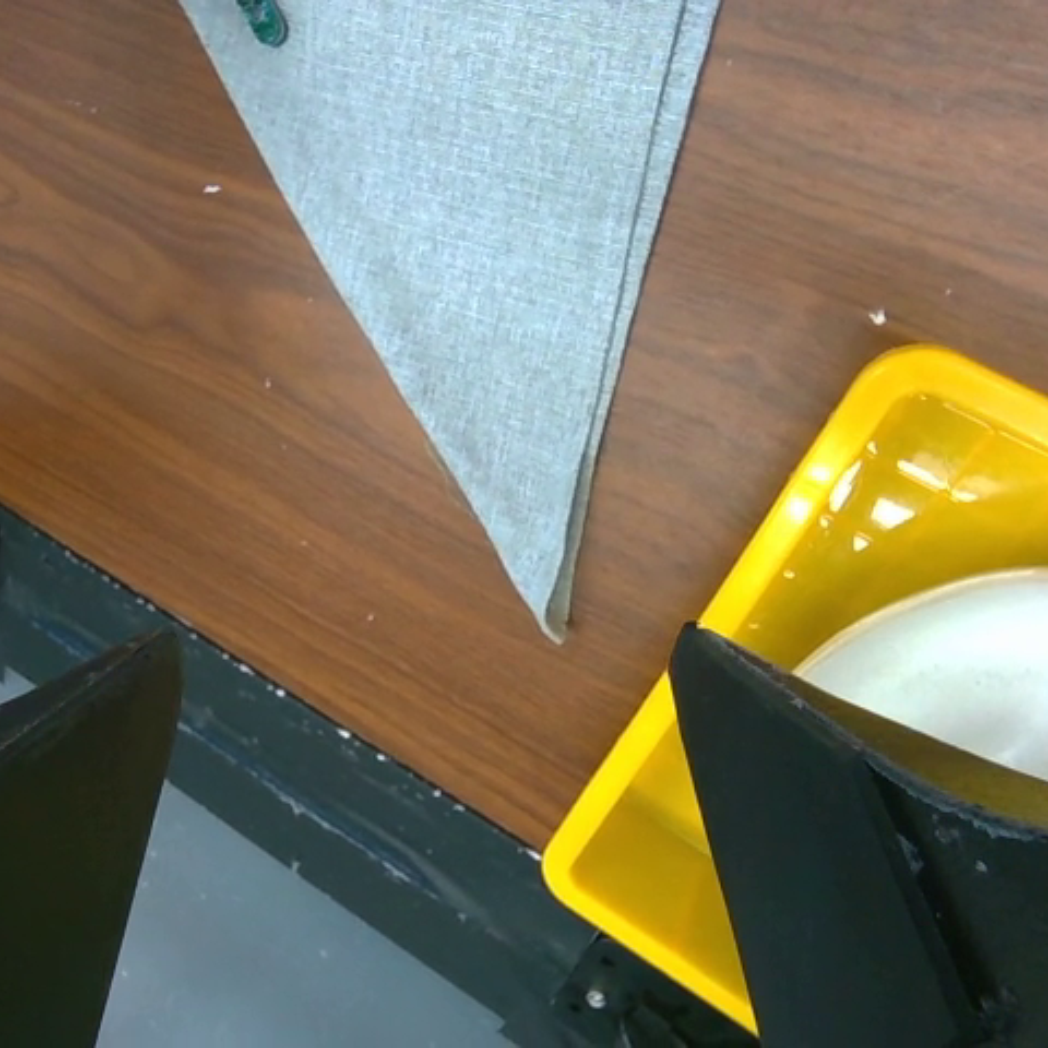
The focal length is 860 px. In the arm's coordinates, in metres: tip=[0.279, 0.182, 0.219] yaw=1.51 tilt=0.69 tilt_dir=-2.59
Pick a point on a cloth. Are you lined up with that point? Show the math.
Cloth: pixel (470, 158)
Going straight down, the gripper lands at: (664, 424)
Error right in the image: about -0.079 m
Error up in the image: about 0.096 m
Image right, in the arm's axes = (cos(yaw), sin(yaw)) = (cos(1.51), sin(1.51)) = (0.061, 0.998)
Image up, in the arm's axes = (-sin(yaw), cos(yaw)) = (-0.998, 0.061)
Move = error right * image right + error up * image up = -0.079 * (0.061, 0.998) + 0.096 * (-0.998, 0.061) = (-0.101, -0.073) m
Goal = tip + move = (0.279, 0.182) + (-0.101, -0.073) = (0.178, 0.109) m
Length of the move = sqrt((-0.101)^2 + (-0.073)^2) = 0.125 m
Lined up (within 0.02 m)? 0.125 >= 0.02, so no
